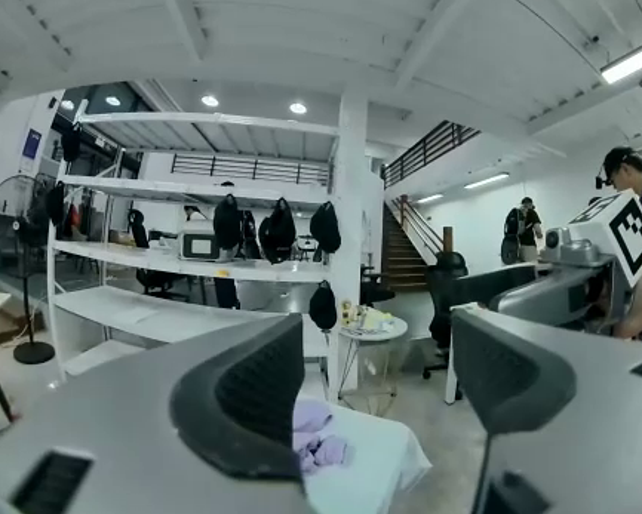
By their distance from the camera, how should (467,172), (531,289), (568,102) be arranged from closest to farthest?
(531,289)
(568,102)
(467,172)

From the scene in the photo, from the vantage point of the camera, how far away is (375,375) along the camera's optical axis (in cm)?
191.9

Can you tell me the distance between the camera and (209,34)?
52.67 inches

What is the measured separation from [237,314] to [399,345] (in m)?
1.375

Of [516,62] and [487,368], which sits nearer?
[487,368]

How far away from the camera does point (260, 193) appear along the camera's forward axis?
3.829ft

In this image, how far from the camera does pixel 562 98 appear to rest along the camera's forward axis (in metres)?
1.133

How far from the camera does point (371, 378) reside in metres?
1.880

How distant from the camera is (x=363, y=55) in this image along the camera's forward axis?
1.460 m

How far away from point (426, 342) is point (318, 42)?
2931 millimetres

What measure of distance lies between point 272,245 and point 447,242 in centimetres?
371.3

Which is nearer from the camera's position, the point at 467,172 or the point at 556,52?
the point at 556,52

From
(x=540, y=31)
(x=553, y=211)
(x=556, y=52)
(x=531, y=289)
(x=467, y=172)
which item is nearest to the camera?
(x=531, y=289)

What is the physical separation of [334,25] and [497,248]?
463.7 centimetres

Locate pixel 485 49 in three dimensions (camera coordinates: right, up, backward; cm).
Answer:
(130.4, 171.2, -100.5)

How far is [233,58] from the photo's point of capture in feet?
5.029

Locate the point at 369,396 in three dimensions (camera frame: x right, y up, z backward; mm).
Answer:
(329, -1106, -1653)

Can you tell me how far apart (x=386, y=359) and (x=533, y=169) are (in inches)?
165.29

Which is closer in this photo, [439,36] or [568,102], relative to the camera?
[439,36]

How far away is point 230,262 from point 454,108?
8.429 feet

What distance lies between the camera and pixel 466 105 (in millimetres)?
1744

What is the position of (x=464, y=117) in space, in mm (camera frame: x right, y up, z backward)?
(1561, 1526, -1808)

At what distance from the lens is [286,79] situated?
1657mm
